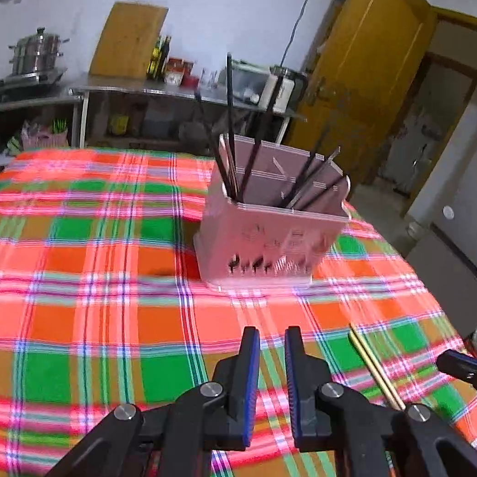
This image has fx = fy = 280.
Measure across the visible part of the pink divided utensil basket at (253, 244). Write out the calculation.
True size ≈ 17.7 cm
Edge pixels: (255, 288), (294, 148)
Apparent size = √((294 - 255)² + (288 - 148)²) = 145 px
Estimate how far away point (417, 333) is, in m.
0.361
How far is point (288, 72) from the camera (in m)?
1.182
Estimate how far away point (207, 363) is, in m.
0.236
